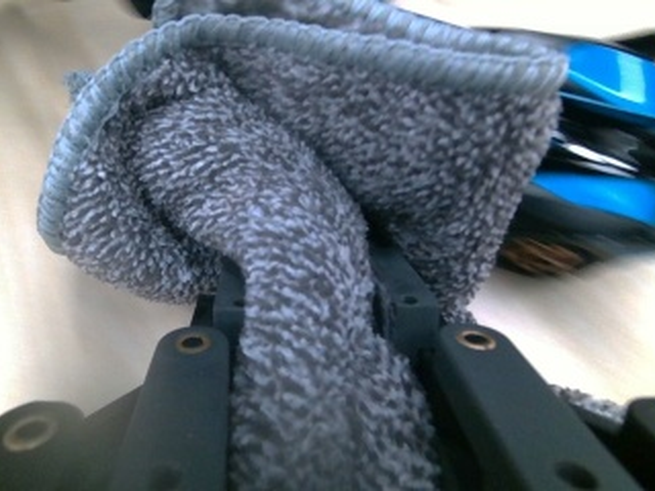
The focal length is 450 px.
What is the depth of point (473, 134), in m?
0.07
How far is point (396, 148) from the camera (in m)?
0.08
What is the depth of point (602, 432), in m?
0.06
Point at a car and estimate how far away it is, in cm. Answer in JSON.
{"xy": [610, 144], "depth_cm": 11.2}
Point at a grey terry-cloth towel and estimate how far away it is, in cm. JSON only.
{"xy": [295, 174], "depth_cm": 8.0}
